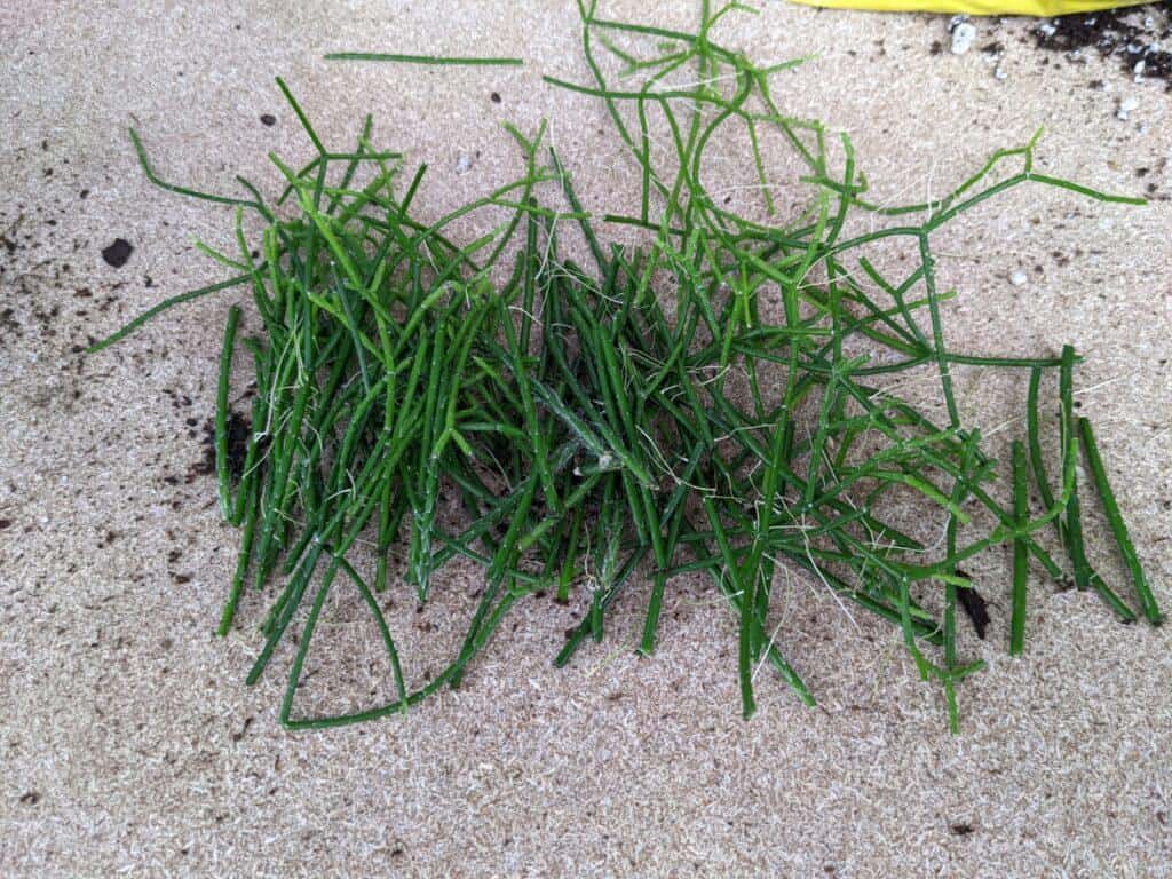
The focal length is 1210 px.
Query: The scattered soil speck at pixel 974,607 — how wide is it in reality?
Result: 11 millimetres.
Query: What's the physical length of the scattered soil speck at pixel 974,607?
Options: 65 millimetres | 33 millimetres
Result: 33 millimetres
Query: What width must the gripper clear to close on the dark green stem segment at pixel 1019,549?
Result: 6 millimetres.
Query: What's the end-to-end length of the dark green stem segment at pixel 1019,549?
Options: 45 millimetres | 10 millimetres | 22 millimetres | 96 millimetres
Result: 96 millimetres
